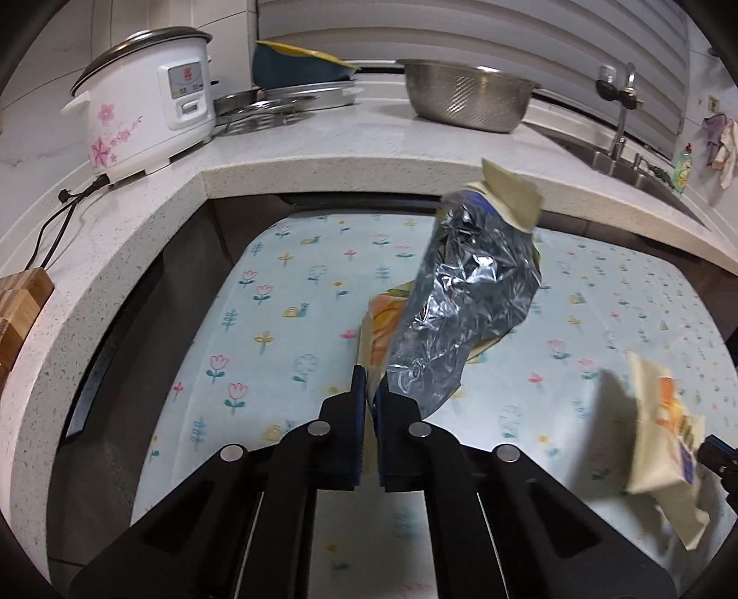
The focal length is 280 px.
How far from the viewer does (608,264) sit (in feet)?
0.837

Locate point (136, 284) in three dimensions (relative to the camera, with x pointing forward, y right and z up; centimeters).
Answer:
(18.7, -20.6, 1.3)

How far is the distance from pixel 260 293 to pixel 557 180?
33.6cm

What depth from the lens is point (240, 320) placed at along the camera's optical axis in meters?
0.211

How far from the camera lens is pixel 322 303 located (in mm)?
223

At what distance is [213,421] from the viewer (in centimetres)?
15.0

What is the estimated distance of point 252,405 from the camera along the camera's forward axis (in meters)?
0.160

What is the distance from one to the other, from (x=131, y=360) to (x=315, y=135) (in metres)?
0.337

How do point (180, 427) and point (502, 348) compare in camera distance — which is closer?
point (180, 427)

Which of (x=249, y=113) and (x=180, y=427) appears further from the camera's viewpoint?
(x=249, y=113)

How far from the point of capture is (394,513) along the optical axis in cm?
11.5

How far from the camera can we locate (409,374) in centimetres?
10.6

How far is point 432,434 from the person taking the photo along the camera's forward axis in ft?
0.242

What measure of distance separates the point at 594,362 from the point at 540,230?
187 mm

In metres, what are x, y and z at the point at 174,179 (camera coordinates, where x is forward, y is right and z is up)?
(0.254, -0.230, 0.140)

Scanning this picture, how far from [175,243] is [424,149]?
11.38 inches

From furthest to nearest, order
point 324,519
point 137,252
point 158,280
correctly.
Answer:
1. point 158,280
2. point 137,252
3. point 324,519
